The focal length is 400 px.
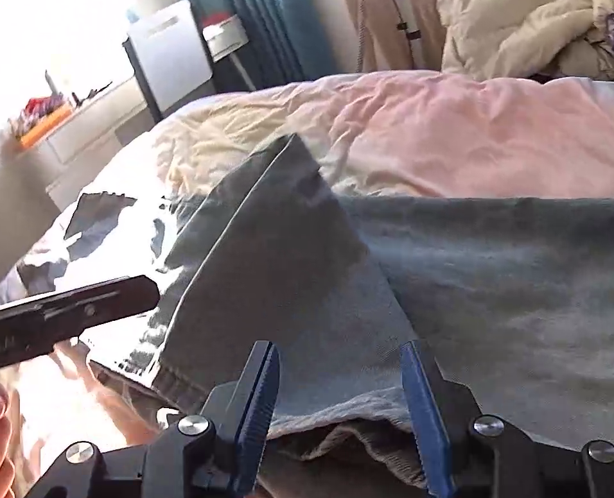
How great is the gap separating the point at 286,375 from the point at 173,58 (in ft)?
4.42

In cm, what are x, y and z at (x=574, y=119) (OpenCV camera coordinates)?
(27.0, -13.4, 31.7)

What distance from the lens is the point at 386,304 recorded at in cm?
23.6

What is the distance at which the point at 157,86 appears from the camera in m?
1.21

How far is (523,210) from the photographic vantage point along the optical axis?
24.3 cm

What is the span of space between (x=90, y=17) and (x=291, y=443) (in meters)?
1.97

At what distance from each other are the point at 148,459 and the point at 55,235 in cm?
68.1

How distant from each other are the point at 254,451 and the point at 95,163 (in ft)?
4.79

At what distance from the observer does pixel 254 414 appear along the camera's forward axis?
8.8 cm

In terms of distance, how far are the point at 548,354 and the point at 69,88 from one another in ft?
5.51

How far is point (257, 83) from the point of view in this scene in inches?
71.74

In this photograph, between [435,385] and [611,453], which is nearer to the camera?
[611,453]

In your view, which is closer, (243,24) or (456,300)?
(456,300)

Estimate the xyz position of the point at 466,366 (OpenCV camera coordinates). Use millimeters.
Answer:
(88, 66, 199)

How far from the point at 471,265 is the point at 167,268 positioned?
9.70 inches

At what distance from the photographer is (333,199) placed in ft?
0.91

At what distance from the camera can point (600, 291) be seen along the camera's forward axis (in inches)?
7.33

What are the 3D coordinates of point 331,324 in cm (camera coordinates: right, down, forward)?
(1.5, 4.7, 24.0)

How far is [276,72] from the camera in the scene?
5.778 ft

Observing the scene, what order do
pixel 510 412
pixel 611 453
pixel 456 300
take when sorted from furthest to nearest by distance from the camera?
pixel 456 300 > pixel 510 412 > pixel 611 453

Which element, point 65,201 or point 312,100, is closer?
point 312,100

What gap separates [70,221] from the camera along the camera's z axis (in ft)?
1.86

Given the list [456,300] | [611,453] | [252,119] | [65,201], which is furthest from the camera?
[65,201]
